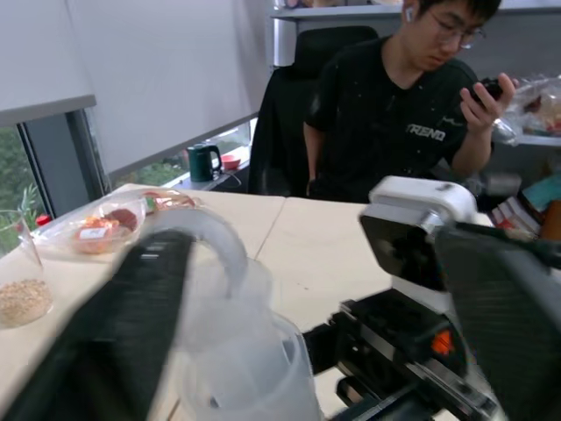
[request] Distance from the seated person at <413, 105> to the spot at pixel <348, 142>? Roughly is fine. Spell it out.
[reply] Nineteen centimetres
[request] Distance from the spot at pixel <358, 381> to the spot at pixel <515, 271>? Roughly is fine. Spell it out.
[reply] Thirteen centimetres
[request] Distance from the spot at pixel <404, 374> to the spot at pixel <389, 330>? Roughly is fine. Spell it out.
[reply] Two centimetres
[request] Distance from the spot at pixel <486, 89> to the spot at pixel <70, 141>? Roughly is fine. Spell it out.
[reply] One hundred one centimetres
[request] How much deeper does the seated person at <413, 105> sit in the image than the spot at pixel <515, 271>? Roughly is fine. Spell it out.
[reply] Eighty-one centimetres
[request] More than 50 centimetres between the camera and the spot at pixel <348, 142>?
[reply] Yep
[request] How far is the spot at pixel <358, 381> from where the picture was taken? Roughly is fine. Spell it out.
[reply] Eighteen centimetres
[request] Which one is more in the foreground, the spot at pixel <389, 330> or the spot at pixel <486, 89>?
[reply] The spot at pixel <389, 330>
